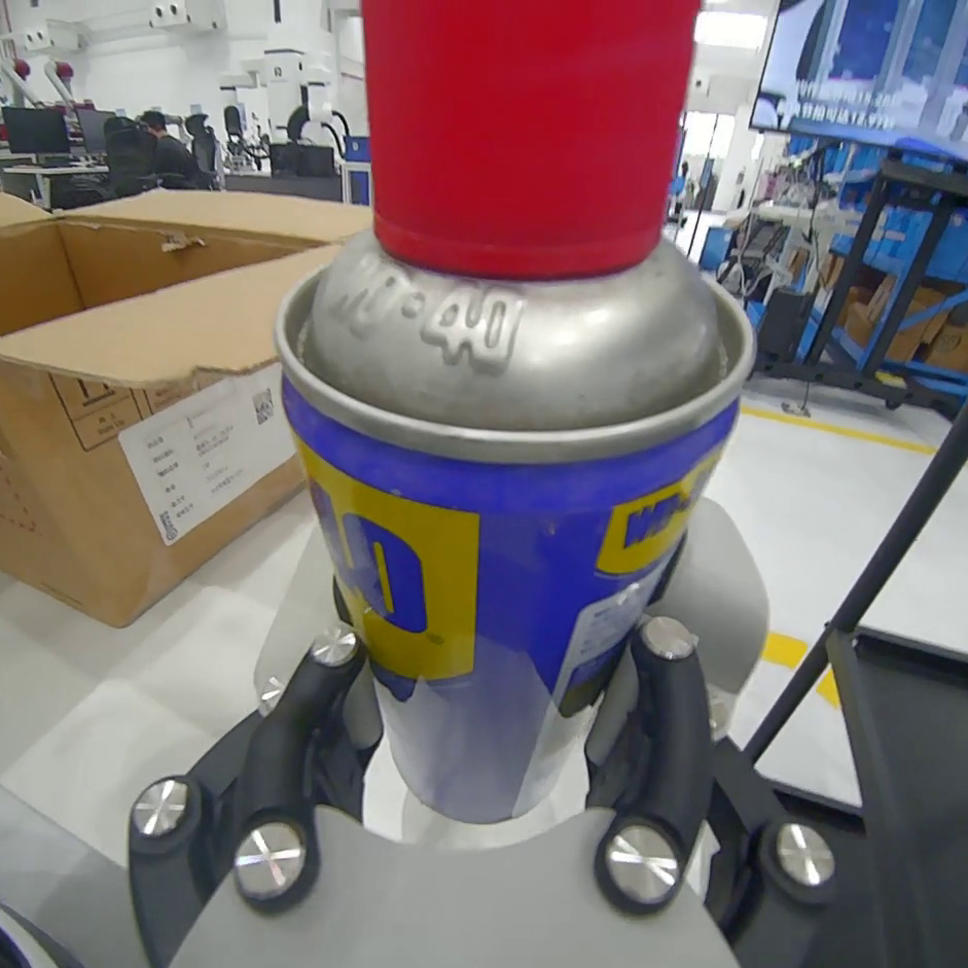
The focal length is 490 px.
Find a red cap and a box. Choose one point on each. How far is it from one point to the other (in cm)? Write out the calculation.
Red cap: at (524, 126), depth ~ 4.4 cm
Box: at (63, 394), depth ~ 20.4 cm
Gap across the image ~ 18.4 cm
Depth gap = 20.4 - 4.4 = 16.0 cm
Total distance = sqrt(gap across the image**2 + depth gap**2) = sqrt(18.4**2 + 16.0**2) = 24.4 cm
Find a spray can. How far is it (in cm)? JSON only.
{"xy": [510, 383], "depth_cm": 5.3}
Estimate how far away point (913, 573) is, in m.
1.31
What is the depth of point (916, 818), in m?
0.41
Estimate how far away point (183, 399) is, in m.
0.26
